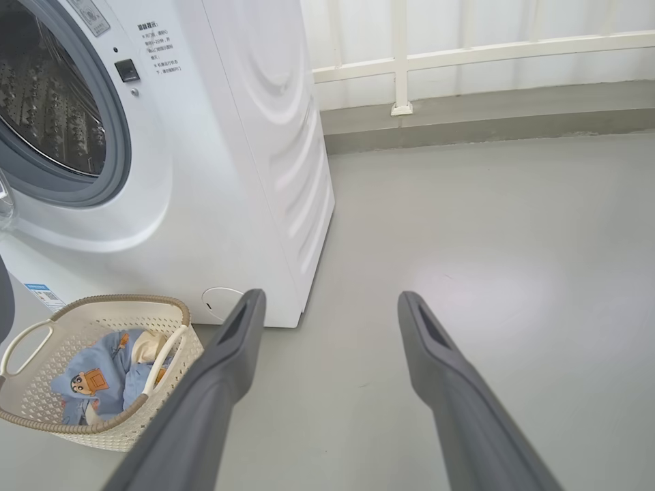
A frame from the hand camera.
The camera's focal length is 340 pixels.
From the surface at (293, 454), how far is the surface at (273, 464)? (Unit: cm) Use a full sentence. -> The direct distance between the surface at (293, 454) and the surface at (273, 464) works out to 2.7 cm.
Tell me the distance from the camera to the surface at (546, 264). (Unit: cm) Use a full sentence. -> The picture puts the surface at (546, 264) at a depth of 62.3 cm.
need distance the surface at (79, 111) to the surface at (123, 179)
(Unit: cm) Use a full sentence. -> Measured point to point, the surface at (79, 111) and the surface at (123, 179) are 25.7 cm apart.
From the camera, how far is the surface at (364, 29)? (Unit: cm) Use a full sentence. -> The z-distance from the camera to the surface at (364, 29) is 107.1 cm.
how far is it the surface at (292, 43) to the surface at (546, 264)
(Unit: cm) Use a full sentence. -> The vector from the surface at (292, 43) to the surface at (546, 264) has a length of 60.1 cm.
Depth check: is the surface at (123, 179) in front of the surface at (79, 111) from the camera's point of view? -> yep
